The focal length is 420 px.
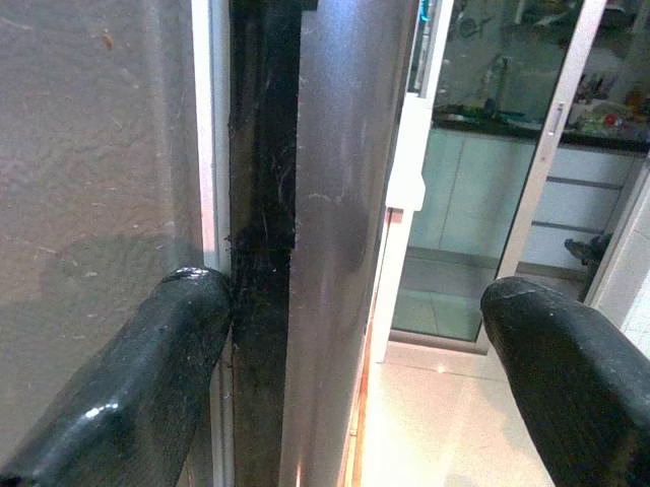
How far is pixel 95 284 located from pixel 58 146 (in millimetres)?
34

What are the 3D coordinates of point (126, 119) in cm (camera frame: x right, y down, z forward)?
(-4.2, -2.6, 8.5)

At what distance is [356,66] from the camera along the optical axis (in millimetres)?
79

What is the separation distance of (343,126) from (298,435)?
0.273 feet

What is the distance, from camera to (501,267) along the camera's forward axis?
118.9cm

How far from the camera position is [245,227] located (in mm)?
88

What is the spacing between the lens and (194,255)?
3.77 inches

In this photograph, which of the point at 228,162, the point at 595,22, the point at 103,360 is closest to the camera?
the point at 103,360

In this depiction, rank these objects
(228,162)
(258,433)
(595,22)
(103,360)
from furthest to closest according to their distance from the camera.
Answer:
(595,22) → (258,433) → (228,162) → (103,360)

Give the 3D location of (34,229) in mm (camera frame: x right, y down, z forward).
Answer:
(-70, -3, 98)

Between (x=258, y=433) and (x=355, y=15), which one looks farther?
(x=258, y=433)

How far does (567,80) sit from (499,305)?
1.14m

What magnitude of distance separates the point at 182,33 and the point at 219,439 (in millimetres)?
102

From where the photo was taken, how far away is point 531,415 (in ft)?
0.27

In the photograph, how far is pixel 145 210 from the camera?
0.09 meters

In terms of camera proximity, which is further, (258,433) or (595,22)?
(595,22)

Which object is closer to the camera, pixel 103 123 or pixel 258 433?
pixel 103 123

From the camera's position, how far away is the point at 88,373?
61mm

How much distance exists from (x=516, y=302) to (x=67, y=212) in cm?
10.3

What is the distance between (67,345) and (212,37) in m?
0.09

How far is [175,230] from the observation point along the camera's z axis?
96mm

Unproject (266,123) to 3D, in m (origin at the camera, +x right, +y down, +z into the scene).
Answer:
(-0.012, -0.023, 0.078)

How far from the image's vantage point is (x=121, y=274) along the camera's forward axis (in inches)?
3.99
